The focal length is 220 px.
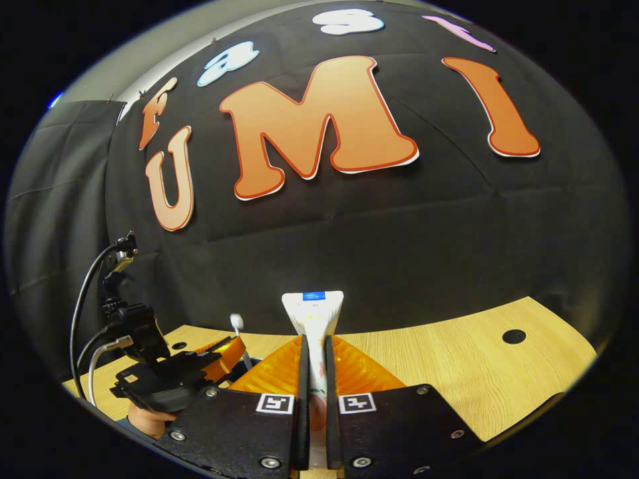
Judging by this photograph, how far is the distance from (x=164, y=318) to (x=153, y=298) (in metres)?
0.100

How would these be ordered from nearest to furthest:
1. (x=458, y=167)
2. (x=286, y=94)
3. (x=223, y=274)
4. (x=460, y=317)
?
1. (x=458, y=167)
2. (x=286, y=94)
3. (x=460, y=317)
4. (x=223, y=274)

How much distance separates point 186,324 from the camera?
62.2 centimetres

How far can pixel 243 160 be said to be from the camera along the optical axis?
37.8cm

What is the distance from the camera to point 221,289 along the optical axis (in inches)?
19.62

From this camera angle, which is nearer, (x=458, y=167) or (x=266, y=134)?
(x=458, y=167)

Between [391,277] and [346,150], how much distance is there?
0.264 meters

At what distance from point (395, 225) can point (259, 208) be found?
253 mm

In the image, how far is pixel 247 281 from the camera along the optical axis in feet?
1.516

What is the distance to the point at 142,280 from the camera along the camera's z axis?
0.574 m

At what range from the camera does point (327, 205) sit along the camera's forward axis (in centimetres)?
36.1

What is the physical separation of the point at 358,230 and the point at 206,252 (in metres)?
0.375

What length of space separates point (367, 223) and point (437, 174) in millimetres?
155

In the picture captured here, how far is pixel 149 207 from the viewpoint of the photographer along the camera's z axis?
1.736 ft

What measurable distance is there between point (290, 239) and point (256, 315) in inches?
10.01

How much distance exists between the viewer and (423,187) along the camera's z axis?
308mm

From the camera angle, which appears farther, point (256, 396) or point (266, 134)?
point (266, 134)

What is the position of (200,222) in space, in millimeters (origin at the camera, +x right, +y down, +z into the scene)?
(-291, -49, 460)

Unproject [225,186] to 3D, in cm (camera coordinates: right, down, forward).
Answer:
(-19.9, -12.9, 40.9)

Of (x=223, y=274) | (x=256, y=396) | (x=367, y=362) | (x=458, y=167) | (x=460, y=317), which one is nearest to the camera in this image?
(x=256, y=396)

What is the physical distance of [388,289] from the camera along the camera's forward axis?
378mm

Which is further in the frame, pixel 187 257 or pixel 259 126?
pixel 187 257

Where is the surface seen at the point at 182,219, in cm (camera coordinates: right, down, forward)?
(-36.5, -6.4, 48.0)
